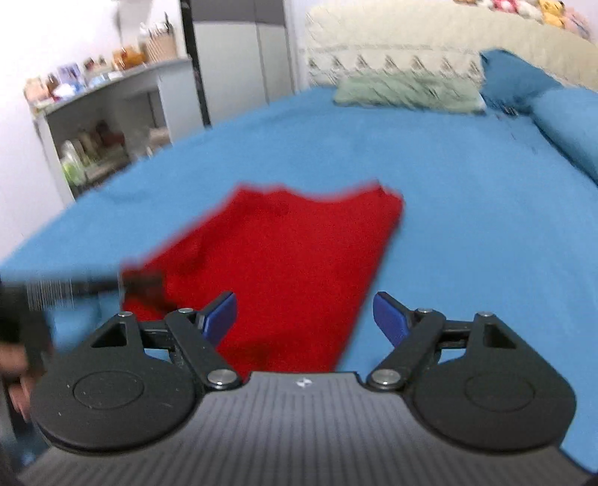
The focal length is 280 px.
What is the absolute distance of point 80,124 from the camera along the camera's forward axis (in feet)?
3.109

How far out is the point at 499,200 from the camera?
0.376m

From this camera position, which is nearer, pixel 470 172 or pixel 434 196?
pixel 434 196

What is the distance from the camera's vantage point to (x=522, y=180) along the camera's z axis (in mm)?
430

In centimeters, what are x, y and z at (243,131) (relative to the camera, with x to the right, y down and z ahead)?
(-18.6, -33.8, 81.6)

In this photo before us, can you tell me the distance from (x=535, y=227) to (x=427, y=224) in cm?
18.6

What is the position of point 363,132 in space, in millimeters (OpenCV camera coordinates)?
(165, -292, 713)

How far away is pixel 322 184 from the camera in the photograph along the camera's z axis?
18.29 inches

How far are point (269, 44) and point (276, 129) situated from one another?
3.472 feet

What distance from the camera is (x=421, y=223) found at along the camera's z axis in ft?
1.136

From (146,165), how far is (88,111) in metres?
0.865

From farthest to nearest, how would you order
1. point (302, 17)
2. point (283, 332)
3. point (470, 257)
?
point (302, 17) → point (470, 257) → point (283, 332)

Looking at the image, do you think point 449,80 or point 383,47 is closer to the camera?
point 449,80

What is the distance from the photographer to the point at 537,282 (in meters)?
0.230

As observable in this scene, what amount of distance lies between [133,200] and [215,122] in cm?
82.6

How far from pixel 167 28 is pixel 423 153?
1.080 metres

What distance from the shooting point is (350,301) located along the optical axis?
247mm

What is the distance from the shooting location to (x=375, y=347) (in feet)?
0.696

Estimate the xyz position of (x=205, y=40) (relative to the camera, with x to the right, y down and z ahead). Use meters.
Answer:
(-0.440, -0.896, 0.960)

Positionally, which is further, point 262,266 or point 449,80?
point 449,80

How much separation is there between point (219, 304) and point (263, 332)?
120 mm

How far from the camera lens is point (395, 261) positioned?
292mm

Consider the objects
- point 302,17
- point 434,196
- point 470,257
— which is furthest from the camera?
point 302,17
